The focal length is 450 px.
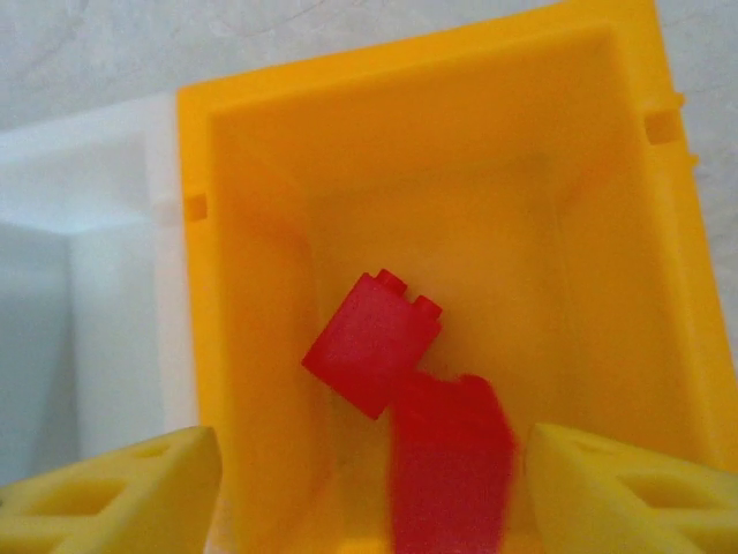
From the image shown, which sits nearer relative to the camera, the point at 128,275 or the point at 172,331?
the point at 172,331

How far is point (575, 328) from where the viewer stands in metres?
0.166

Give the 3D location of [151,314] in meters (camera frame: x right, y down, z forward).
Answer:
(-0.096, 0.016, 0.204)

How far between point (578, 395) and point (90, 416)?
21.0 centimetres

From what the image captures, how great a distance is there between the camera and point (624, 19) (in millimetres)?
101

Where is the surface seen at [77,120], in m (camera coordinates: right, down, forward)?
(-0.083, -0.046, 0.130)

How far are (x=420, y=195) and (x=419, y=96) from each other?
63 millimetres

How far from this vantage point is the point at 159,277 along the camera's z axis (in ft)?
0.394

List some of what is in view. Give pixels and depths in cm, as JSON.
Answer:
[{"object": "orange bin", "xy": [232, 232], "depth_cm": 12.3}]

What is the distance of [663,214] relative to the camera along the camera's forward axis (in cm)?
9.7

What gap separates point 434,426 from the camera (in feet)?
0.399

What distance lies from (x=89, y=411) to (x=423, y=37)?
0.687 feet

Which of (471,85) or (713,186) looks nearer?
(471,85)

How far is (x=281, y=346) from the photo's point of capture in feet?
0.476

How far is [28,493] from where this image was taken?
6.5 cm

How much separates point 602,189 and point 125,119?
0.441 feet

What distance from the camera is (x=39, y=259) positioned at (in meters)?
0.200
